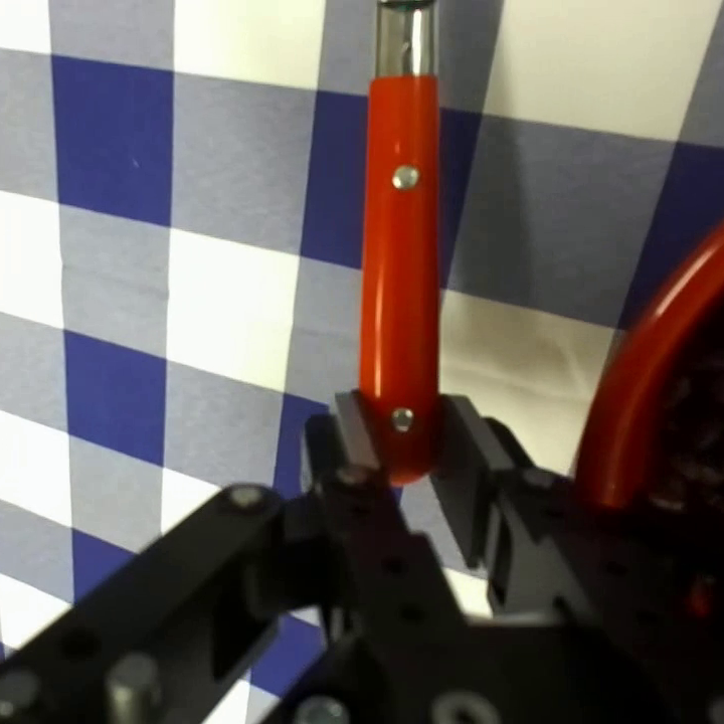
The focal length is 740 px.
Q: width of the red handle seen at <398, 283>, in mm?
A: 16 mm.
